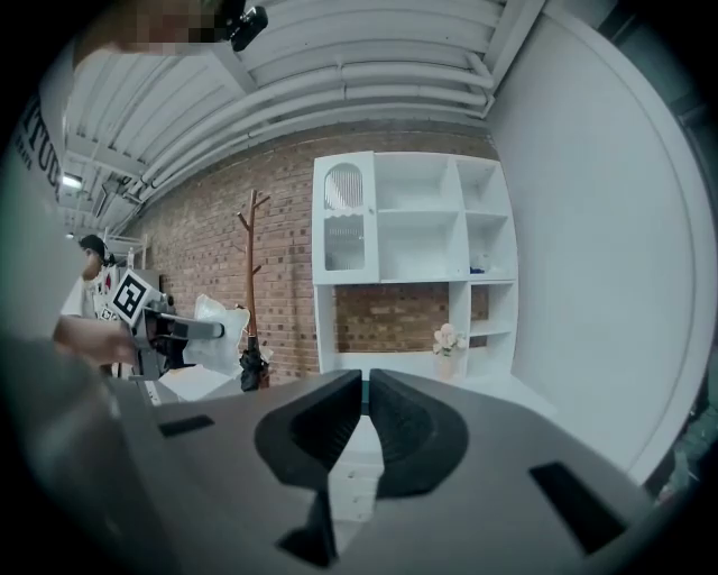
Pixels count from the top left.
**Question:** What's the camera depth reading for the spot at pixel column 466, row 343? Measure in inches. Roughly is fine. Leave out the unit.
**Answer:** 27

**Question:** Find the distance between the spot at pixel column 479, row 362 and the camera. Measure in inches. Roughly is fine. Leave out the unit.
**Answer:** 33

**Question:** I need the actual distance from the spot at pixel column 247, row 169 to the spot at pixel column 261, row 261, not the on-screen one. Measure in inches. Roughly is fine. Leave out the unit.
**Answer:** 34

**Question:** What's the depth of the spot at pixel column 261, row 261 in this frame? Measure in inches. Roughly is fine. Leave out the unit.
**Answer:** 44

